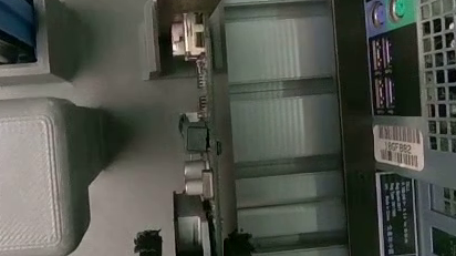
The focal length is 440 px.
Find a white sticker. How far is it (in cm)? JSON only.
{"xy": [397, 143], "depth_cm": 18.8}
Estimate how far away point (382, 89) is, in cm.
19.6
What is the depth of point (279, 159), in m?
0.224
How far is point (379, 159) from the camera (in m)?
0.205
